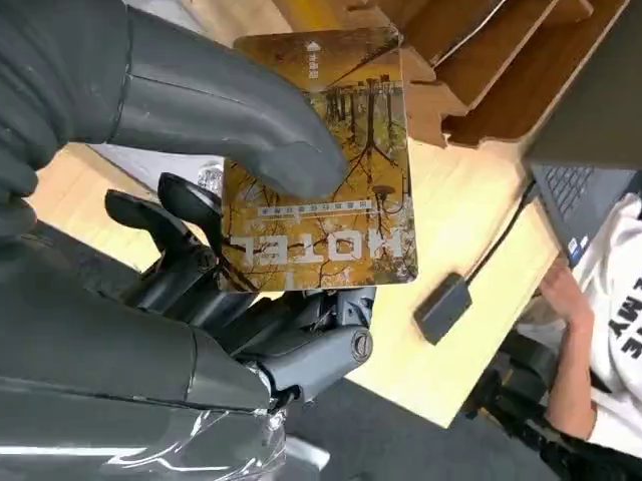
Question: When you look at this photo, can you tell me which of the two, the card or the spot at pixel (600,431), is positioned farther away from the camera that took it?
Answer: the spot at pixel (600,431)

Question: Quick one: depth of the spot at pixel (484,126)?
Answer: approx. 0.285 meters

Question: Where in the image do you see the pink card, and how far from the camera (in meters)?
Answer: I don't see any pink card in this image.

Question: From the spot at pixel (488,170), how far is the spot at pixel (631,393)?
Answer: approx. 0.729 meters

